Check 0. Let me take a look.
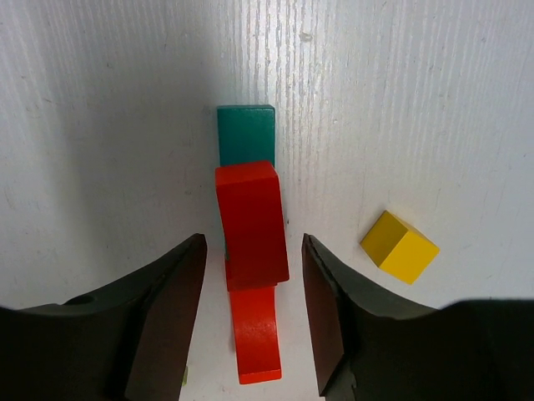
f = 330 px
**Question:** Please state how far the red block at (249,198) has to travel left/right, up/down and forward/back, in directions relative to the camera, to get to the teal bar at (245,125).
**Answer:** 2 mm to the left, 32 mm up, 16 mm forward

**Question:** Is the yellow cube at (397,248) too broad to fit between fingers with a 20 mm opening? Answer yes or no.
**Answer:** yes

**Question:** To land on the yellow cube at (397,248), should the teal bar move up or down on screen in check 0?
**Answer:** down

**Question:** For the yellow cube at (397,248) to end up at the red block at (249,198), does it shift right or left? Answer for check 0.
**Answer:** left

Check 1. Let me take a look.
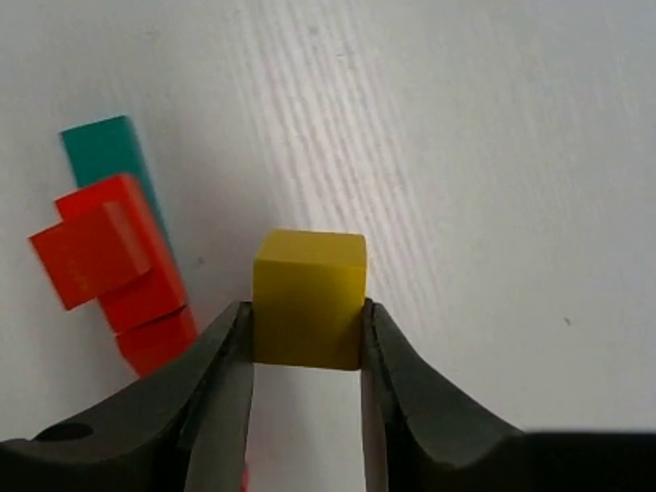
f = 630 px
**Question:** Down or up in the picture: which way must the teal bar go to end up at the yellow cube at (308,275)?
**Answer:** down

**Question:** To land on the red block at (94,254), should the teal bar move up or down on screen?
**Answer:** down

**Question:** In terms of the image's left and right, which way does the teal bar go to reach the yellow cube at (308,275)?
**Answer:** right

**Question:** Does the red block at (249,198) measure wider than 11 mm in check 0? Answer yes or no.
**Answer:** yes

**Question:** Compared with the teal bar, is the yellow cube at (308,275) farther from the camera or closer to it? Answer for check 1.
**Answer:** closer

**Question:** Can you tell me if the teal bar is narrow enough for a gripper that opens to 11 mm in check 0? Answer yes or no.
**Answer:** no

